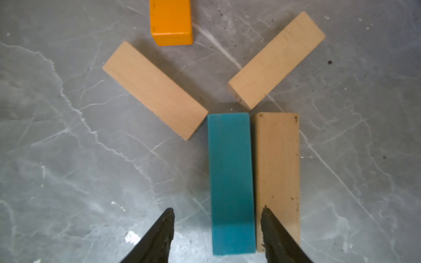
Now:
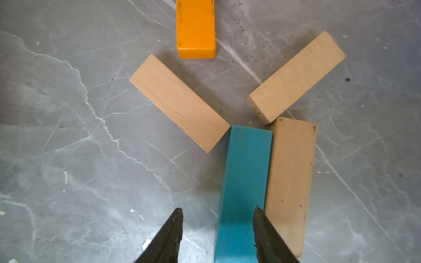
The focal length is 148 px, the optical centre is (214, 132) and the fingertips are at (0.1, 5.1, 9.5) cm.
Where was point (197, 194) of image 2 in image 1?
[179, 184]
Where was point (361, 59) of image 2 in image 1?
[344, 41]
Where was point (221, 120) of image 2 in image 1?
[199, 107]
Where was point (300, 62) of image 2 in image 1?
[279, 45]
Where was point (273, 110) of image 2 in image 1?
[253, 96]
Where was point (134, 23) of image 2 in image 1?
[108, 10]
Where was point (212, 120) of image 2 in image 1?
[190, 106]
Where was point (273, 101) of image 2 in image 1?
[253, 87]
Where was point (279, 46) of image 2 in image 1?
[259, 30]
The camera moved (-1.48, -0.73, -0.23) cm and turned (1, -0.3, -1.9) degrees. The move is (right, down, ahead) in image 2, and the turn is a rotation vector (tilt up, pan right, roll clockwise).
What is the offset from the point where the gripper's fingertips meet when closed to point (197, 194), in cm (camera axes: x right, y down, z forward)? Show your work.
Match in image 1: (179, 184)
Lens distortion: small
Corrected for the turn = (179, 184) rotated by (-1, 0.3, 1.9) degrees = (178, 186)
Parallax in x = 178 - 197 = -19 px
Pixels from centre = 178 - 214 = -36 px
Depth = (focal length * move right - pixels from centre * move ahead) / parallax = (148 * (-1.48) - (-36) * (-0.23)) / (-19) = (-219.04 - 8.28) / (-19) = -227.32 / (-19) = 12.0 cm
Right of the camera ~ -1.4 cm
Down from the camera ~ 4.7 cm
From the fingertips = (right, down, depth) - fingertips = (-1.4, 4.7, 12.0) - (0.1, 5.1, 9.5) = (-1.5, -0.4, 2.5) cm
Between the fingers? no
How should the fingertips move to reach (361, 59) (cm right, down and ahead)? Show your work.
Match in image 1: (344, 41)
Lens distortion: small
Corrected for the turn = (344, 41) rotated by (-1, 0.3, 1.9) degrees = (347, 48)
Parallax in x = 347 - 361 = -14 px
Pixels from centre = 347 - 214 = 133 px
Depth = (focal length * move right - pixels from centre * move ahead) / parallax = (148 * (-1.48) - 133 * (-0.23)) / (-14) = (-219.04 - (-30.59)) / (-14) = -188.45 / (-14) = 13.5 cm
Right of the camera ~ 13.5 cm
Down from the camera ~ -6.2 cm
From the fingertips = (right, down, depth) - fingertips = (13.5, -6.2, 13.5) - (0.1, 5.1, 9.5) = (13.4, -11.3, 4.0) cm
Between the fingers? no
